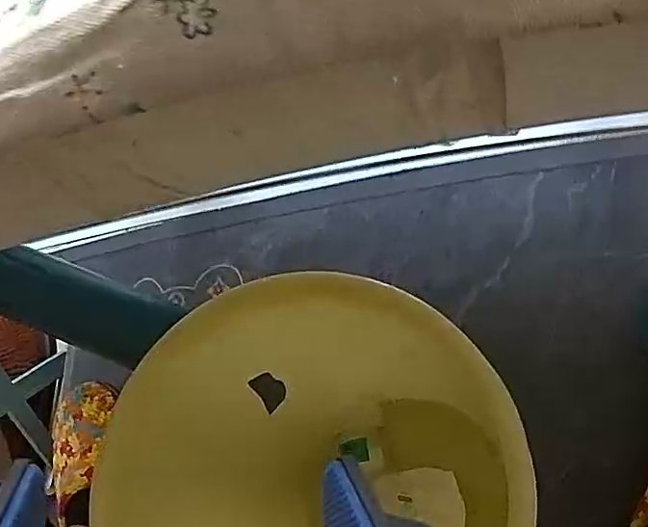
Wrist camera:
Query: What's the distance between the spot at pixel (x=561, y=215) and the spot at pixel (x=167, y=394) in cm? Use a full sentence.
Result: The Euclidean distance from the spot at pixel (x=561, y=215) to the spot at pixel (x=167, y=394) measures 36.8 centimetres.
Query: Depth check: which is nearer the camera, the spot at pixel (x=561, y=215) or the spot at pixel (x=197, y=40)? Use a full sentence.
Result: In this photo, of the spot at pixel (x=561, y=215) and the spot at pixel (x=197, y=40), the one closer to the camera is the spot at pixel (x=197, y=40).
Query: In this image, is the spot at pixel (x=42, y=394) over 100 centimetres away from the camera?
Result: no
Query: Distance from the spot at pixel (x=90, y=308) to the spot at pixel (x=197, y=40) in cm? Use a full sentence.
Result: Taking depth into account, the spot at pixel (x=197, y=40) and the spot at pixel (x=90, y=308) are 31.4 centimetres apart.
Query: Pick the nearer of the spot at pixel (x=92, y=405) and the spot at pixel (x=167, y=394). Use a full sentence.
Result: When the spot at pixel (x=92, y=405) and the spot at pixel (x=167, y=394) are compared by distance to the camera, the closer is the spot at pixel (x=167, y=394).
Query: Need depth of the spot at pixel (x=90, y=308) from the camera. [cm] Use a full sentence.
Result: Relative to the camera, the spot at pixel (x=90, y=308) sits at a depth of 38.5 centimetres.
